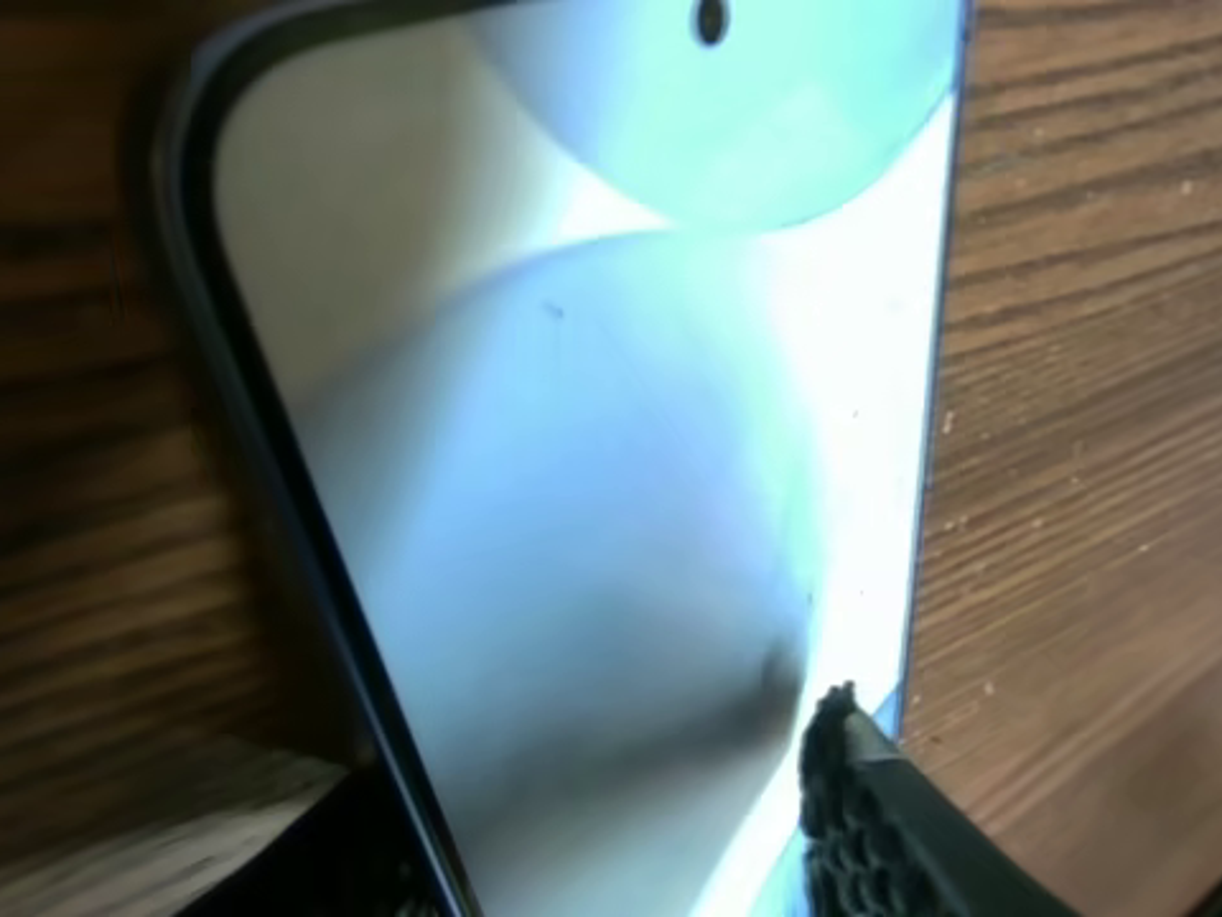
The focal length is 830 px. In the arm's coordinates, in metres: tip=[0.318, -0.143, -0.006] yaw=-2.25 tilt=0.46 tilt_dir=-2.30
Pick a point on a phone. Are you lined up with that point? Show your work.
Phone: pixel (551, 225)
Where the gripper would land: (592, 752)
Offset right in the picture ~ -0.003 m
Offset up in the picture ~ 0.059 m
Picture right, in the arm's axes = (cos(yaw), sin(yaw)) = (cos(-2.25), sin(-2.25)) = (-0.628, -0.778)
Picture up, in the arm's axes = (-sin(yaw), cos(yaw)) = (0.778, -0.628)
Move = offset right * picture right + offset up * picture up = -0.003 * (-0.628, -0.778) + 0.059 * (0.778, -0.628) = (0.048, -0.035) m
New position = tip + move = (0.318, -0.143) + (0.048, -0.035) = (0.366, -0.178) m
Distance to move = sqrt(0.048**2 + (-0.035)**2) = 0.059 m
Lined up (within 0.02 m)? 0.059 >= 0.02, so no
